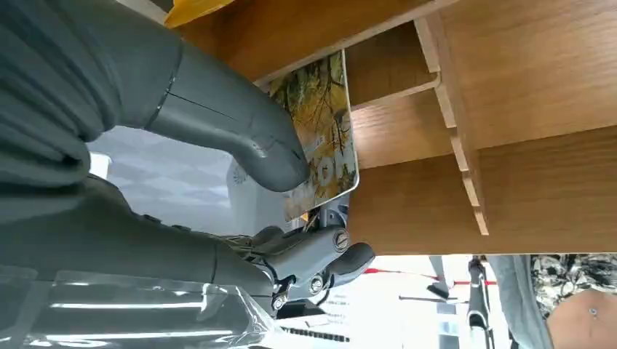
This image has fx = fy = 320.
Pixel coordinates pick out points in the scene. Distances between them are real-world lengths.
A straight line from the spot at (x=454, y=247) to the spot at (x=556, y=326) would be 67 cm long.
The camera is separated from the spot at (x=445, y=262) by 326 cm.
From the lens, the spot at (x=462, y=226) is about 19 cm away.
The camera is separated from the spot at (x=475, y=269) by 178 cm.
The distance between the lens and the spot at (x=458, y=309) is 514 cm.
